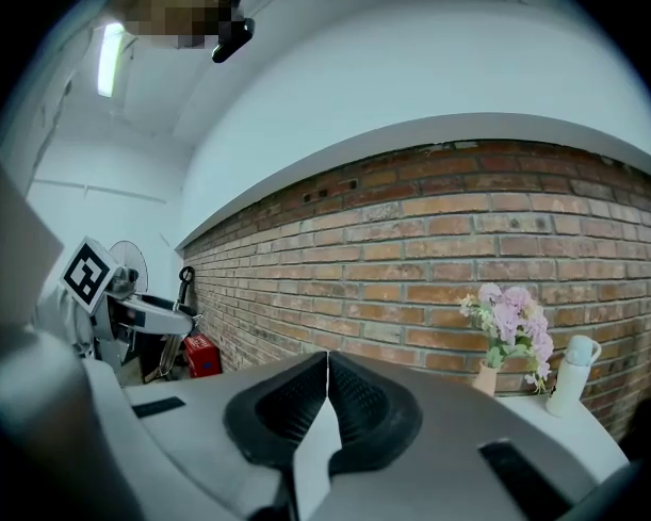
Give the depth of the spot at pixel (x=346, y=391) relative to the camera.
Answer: 3.1 in
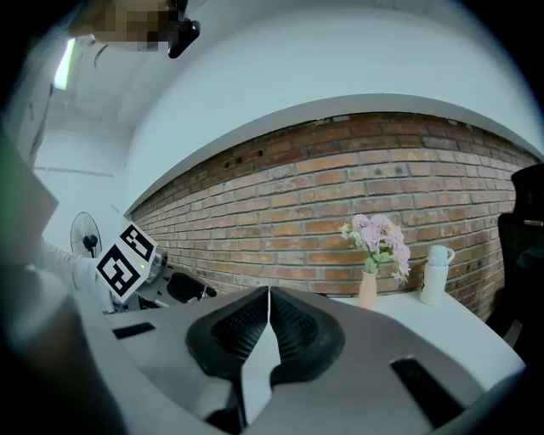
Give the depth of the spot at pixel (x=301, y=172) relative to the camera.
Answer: 18.3 in
